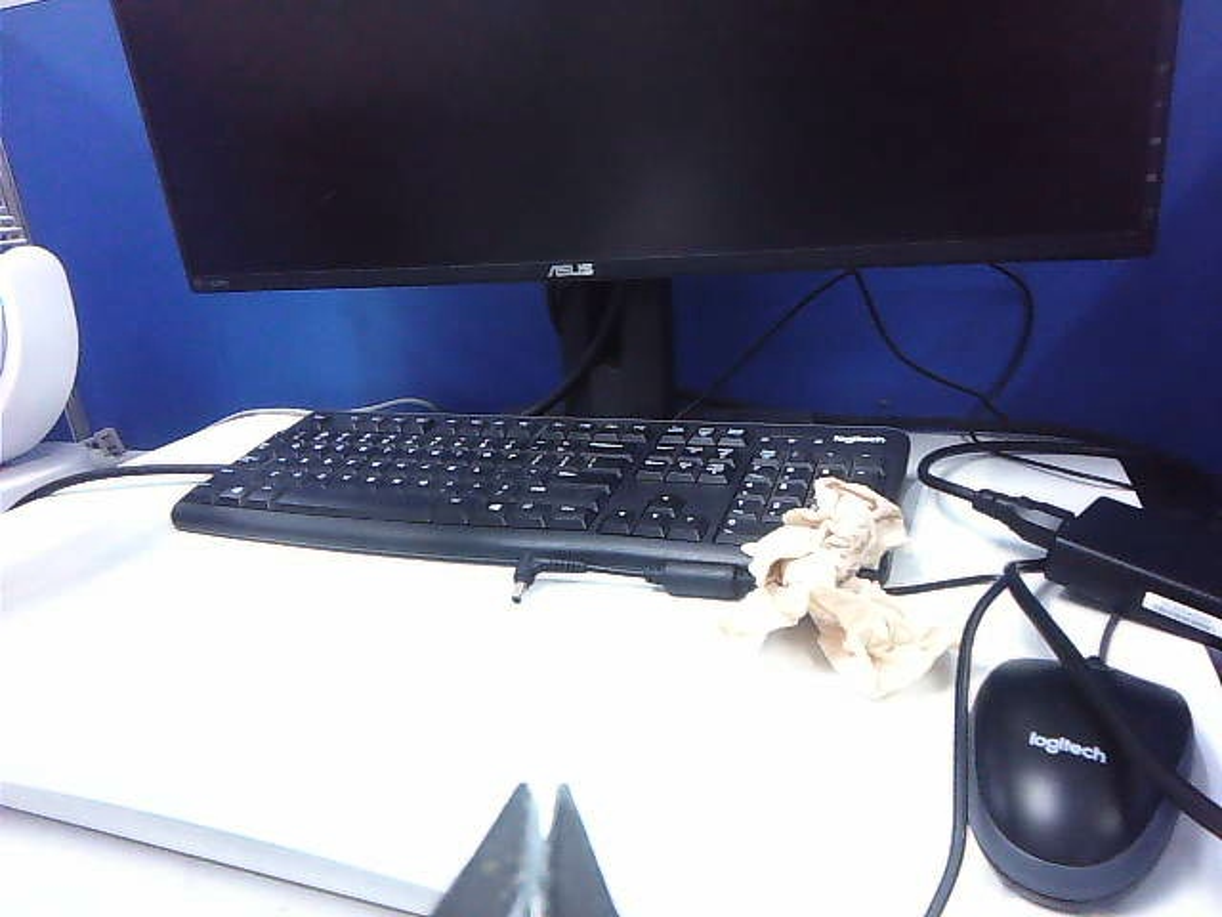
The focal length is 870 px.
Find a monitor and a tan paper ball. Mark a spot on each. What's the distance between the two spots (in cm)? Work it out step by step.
Monitor: at (650, 136), depth ≈ 47.4 cm
Tan paper ball: at (839, 583), depth ≈ 36.9 cm
Offset across the image ≈ 24.1 cm
Depth offset = 47.4 - 36.9 = 10.5 cm
Straight-line distance = √(offset across the image² + depth offset²) = √(24.1² + 10.5²) = 26.3 cm
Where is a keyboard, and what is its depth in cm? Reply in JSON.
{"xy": [543, 491], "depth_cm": 49.4}
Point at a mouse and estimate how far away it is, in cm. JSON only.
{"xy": [1077, 772], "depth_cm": 24.1}
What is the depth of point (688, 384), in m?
0.671
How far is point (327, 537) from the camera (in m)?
0.503
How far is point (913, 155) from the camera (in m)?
0.434
